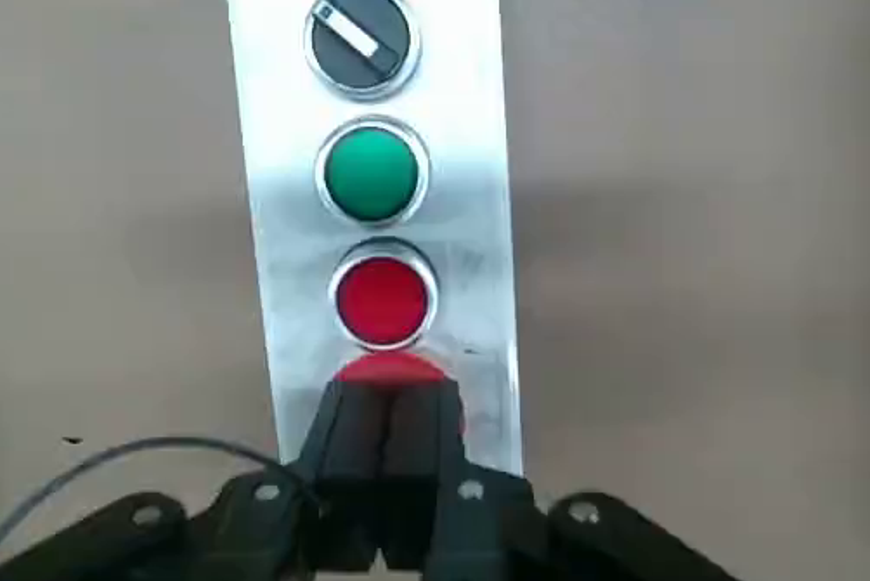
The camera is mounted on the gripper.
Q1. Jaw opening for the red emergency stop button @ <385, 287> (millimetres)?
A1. ~27 mm

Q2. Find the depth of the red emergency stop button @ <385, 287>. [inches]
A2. ~6.8 in

